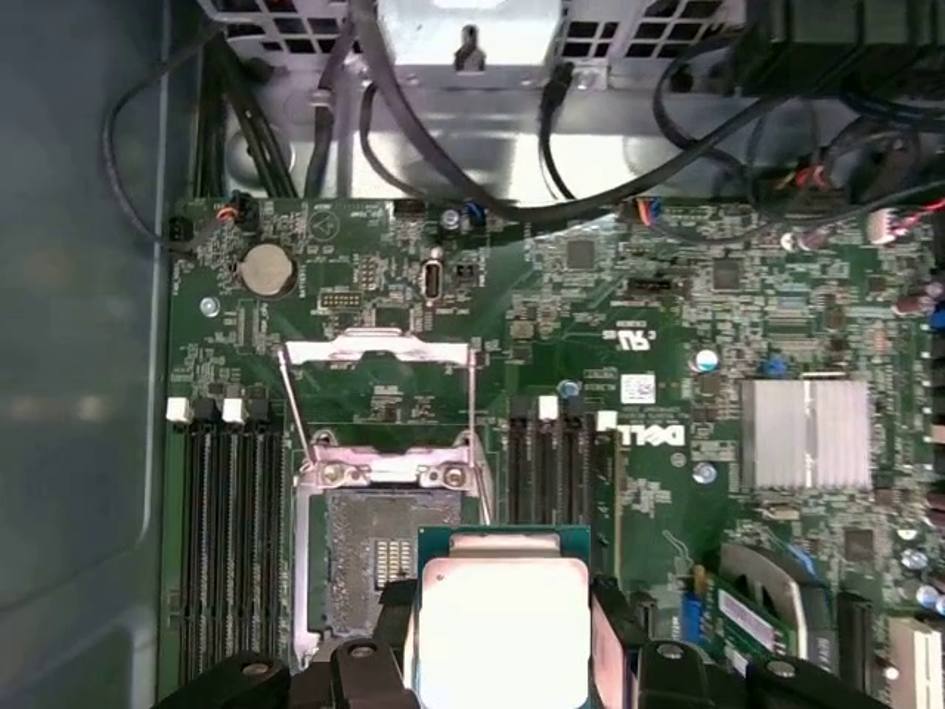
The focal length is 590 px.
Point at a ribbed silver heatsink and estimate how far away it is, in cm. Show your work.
Pixel: (805, 432)
Edge pixels: (742, 435), (870, 432)
Span in the image = √((870 − 742)² + (435 − 432)²) = 128 px
Physical span ≈ 4.8 cm
Distance from the camera = focal length × physical span / span in the image = 590 × 4.8 / 128 = 22.1 cm
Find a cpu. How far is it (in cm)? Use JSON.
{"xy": [502, 628], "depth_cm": 14.5}
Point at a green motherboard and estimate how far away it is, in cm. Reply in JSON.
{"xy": [665, 340], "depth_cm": 23.1}
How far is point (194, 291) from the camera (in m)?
0.231
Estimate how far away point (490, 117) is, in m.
0.249
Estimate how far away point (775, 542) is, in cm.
22.7
